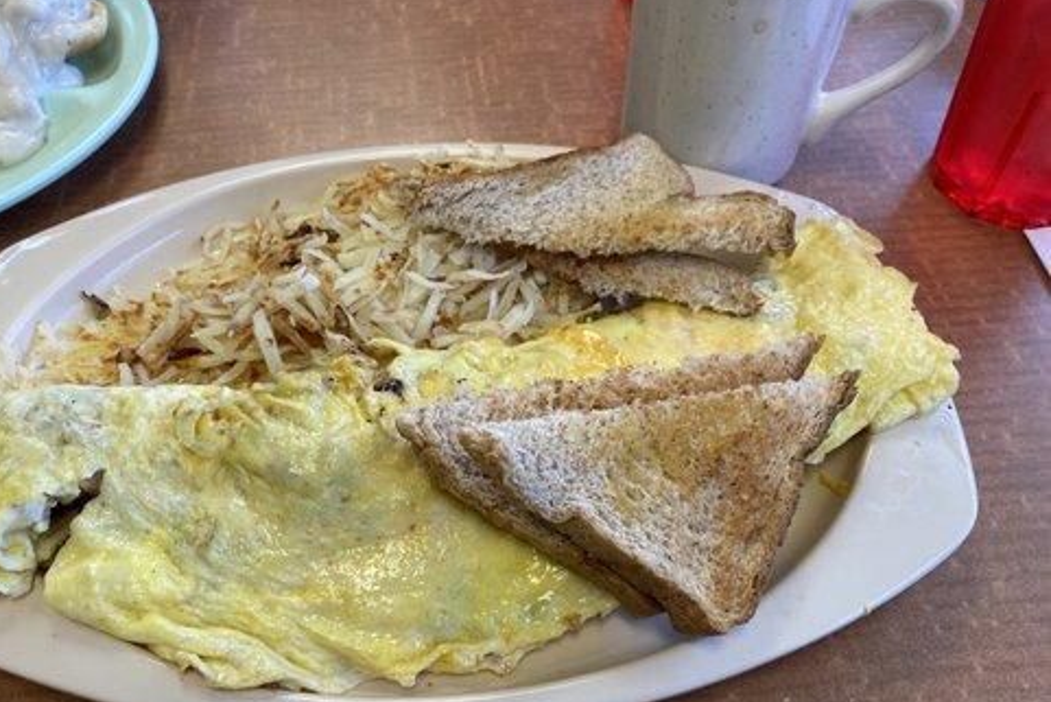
| the toasted wheat bread slice near (580, 394) camera range (m) | 0.411 |
| farther from camera (the spot at pixel (31, 589) vs the spot at pixel (1038, 156)) | spot at pixel (1038, 156) |
| camera-nearest of the spot at pixel (875, 628) and the spot at pixel (57, 283) | spot at pixel (875, 628) |
